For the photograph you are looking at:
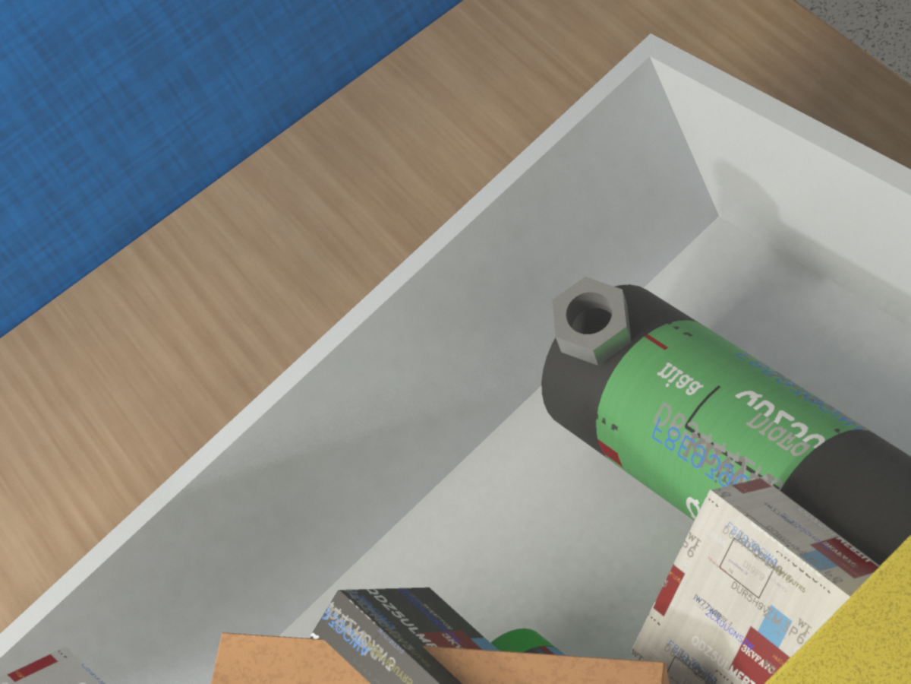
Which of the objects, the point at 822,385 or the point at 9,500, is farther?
the point at 9,500

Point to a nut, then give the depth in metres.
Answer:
(584,301), 1.106 metres

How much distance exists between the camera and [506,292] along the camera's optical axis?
1165mm

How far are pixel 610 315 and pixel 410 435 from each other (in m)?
0.120

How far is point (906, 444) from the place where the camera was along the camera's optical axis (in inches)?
43.60

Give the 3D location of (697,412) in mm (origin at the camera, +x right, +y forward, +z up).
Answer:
(106, 1065, -31)

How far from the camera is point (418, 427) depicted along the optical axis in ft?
3.834

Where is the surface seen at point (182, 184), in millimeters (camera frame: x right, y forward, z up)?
(-157, 1403, 91)

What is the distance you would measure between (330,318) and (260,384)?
0.170 feet

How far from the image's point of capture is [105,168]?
4.495 ft

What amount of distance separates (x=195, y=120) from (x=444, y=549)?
1.122 feet

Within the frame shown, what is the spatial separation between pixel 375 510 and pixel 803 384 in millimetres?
213

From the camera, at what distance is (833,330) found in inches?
45.82

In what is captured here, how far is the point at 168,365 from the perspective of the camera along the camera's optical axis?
1322 millimetres

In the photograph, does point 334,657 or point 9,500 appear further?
point 9,500

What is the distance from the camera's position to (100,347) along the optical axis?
4.432 feet

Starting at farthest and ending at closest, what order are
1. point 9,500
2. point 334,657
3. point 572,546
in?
point 9,500
point 572,546
point 334,657

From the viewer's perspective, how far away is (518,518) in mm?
1163
